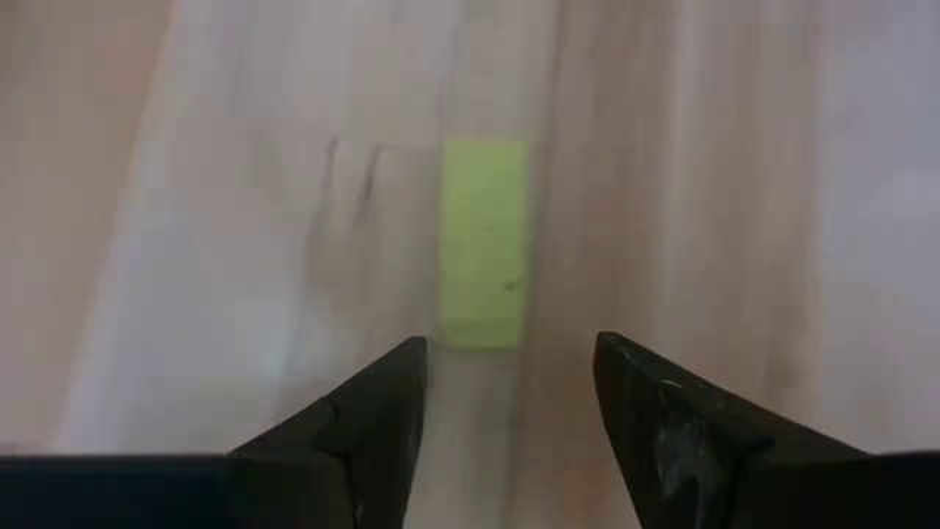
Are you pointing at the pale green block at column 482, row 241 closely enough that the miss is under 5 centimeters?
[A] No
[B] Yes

B

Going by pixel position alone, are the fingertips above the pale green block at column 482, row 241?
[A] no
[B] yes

A

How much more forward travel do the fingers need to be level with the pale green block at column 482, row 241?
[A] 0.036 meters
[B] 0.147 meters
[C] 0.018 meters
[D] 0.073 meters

C

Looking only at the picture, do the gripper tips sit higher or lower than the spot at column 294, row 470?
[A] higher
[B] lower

A

